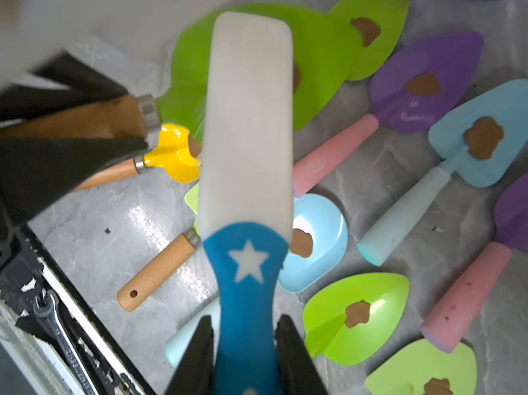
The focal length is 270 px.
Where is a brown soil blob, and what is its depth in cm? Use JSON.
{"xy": [484, 136], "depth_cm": 24.8}
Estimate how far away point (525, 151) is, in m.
0.251
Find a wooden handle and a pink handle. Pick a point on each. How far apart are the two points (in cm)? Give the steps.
Wooden handle: pixel (180, 249), depth: about 25.6 cm
Pink handle: pixel (444, 327), depth: about 22.0 cm
Offset across the image: about 22.9 cm
Depth offset = 25.6 - 22.0 = 3.6 cm
Total distance = sqrt(offset across the image^2 + depth offset^2) = sqrt(22.9^2 + 3.6^2) = 23.2 cm
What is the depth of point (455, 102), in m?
0.246
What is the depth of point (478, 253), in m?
0.251
